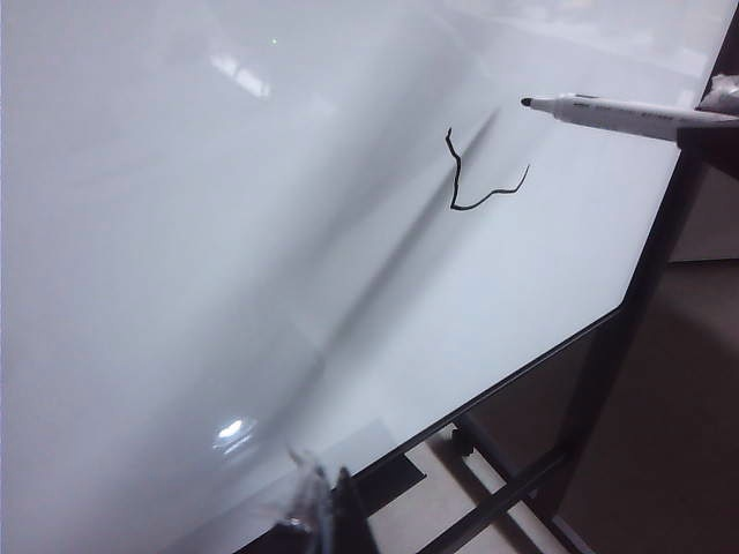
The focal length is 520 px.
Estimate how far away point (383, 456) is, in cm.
47.7
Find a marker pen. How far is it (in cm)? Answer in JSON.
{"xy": [648, 120], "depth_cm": 24.8}
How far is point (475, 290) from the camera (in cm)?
41.3
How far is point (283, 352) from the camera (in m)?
0.322
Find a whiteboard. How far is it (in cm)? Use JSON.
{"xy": [237, 245], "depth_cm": 25.8}
